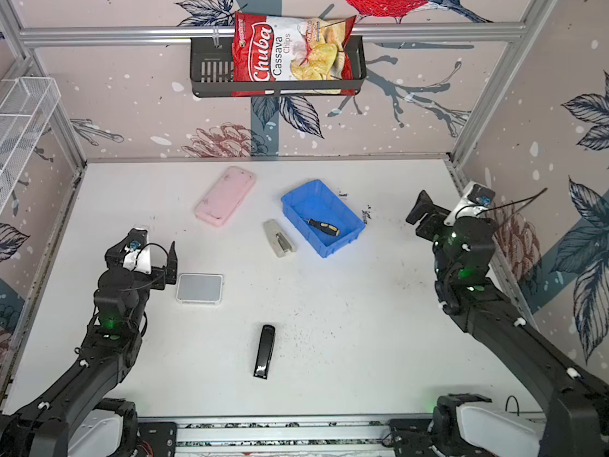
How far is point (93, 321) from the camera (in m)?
0.664
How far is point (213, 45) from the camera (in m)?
0.928
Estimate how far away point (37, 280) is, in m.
1.030
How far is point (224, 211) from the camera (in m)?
1.073
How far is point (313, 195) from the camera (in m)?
1.124
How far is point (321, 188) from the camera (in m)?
1.102
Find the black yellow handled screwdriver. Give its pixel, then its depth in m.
(330, 229), 1.037 m
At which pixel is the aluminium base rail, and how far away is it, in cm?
(361, 444), 75.8 cm
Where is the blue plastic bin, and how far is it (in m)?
(314, 200), 1.123 m
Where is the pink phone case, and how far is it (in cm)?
(216, 206), 109.9 cm
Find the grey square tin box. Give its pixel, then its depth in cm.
(192, 289), 94.2 cm
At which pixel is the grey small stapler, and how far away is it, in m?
(280, 244), 1.002 m
